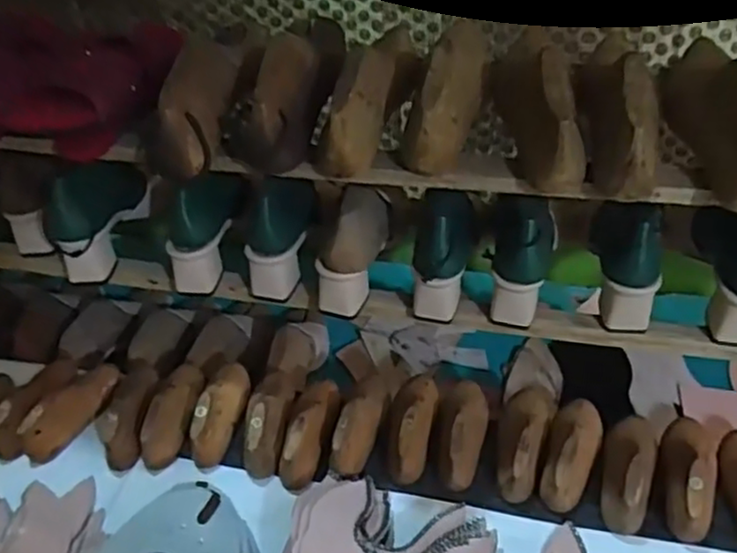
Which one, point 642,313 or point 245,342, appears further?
point 245,342

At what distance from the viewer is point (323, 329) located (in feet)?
3.437

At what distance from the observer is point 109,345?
1005mm

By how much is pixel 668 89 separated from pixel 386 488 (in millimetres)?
500

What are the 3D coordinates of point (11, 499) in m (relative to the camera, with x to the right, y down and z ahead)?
(-0.387, 0.242, 0.735)

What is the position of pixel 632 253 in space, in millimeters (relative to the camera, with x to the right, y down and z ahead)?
(258, -23, 664)

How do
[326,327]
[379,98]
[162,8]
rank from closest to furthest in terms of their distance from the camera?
[379,98], [162,8], [326,327]

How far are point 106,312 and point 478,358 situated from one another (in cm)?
55.6

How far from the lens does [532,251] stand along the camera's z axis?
670 mm

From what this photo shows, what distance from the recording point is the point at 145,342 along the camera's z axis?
3.100 ft

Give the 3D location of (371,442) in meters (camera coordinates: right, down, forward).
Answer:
(0.003, 0.181, 0.740)

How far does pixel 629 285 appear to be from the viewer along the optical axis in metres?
0.675

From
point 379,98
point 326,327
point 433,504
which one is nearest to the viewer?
point 379,98

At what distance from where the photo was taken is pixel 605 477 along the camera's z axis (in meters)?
0.696

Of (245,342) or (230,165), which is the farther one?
(245,342)

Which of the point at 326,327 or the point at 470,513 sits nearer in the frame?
the point at 470,513

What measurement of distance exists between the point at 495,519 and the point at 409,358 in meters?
0.366

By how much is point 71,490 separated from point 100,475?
1.33 inches

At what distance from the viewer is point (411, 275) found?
74.5 cm

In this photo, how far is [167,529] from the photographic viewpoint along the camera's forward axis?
0.625m

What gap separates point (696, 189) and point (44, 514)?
0.706 m

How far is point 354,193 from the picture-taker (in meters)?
0.713

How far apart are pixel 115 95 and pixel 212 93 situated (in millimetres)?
92
